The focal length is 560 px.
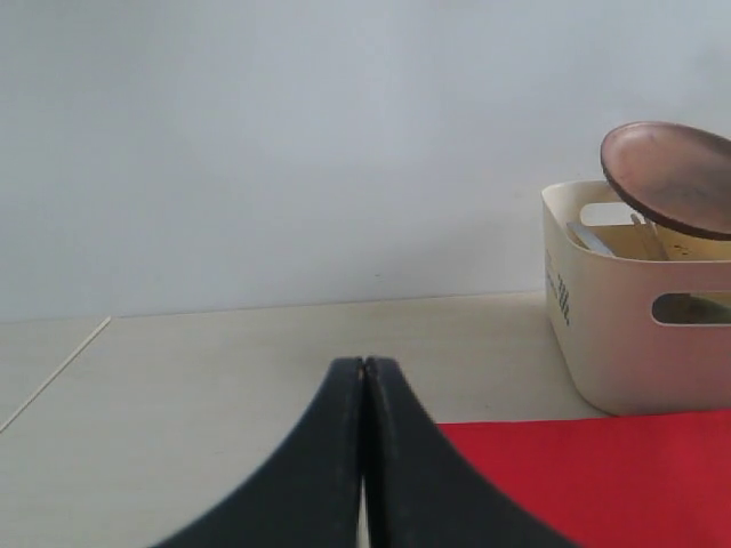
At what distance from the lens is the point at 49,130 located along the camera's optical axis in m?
0.597

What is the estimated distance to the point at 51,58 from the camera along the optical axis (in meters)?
0.569

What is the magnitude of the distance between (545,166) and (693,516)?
374 mm

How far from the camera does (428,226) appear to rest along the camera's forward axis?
0.639 m

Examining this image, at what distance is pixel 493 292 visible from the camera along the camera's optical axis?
67.5cm

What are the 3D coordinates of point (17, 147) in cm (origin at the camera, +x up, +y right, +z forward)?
(10.7, -36.8, 60.5)

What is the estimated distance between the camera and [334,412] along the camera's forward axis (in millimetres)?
91

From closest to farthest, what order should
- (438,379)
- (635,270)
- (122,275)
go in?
1. (635,270)
2. (438,379)
3. (122,275)

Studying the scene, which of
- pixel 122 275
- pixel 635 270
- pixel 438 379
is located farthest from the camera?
pixel 122 275

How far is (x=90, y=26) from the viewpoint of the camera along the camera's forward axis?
557 millimetres

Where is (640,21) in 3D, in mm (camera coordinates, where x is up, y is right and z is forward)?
(222, 270, 554)

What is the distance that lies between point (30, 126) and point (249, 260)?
0.266m

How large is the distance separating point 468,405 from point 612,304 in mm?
146

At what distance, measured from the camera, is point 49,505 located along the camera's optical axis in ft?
1.330

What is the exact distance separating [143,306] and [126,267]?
0.053 m

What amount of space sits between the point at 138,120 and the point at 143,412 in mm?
297

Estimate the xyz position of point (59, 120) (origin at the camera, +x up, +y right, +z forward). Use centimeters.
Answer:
(13.4, -31.7, 59.3)

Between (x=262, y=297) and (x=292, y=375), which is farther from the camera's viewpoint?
(x=262, y=297)

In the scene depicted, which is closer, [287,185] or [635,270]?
[635,270]

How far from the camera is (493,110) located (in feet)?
1.930

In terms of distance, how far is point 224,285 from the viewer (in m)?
0.670

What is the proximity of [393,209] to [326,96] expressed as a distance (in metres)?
0.143

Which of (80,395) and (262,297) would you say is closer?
(80,395)
